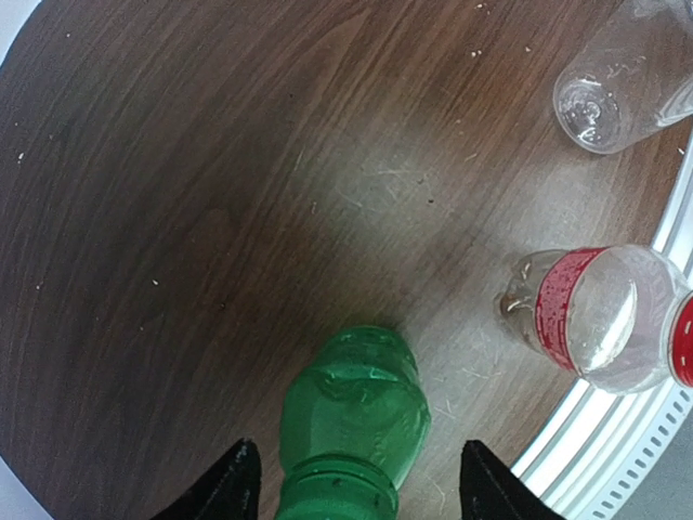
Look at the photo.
**Q: Based on the wrist camera image, which vertical direction must the end effector shift to point directly at the bottle @ (607, 311)?**
Up in the wrist-cam view.

**how far is the bottle @ (607, 311) in front of gripper along the direction its pointing**
About 2.7 cm.

**how much do we shift the wrist sideways to center the fingers on the green cap**
Estimate: 0.7 cm to the left.

**sideways move needed to align with the bottle @ (607, 311)?**
8.5 cm to the right.

**I want to know how far the green cap is from the camera.**
Depth: 8.0 cm.

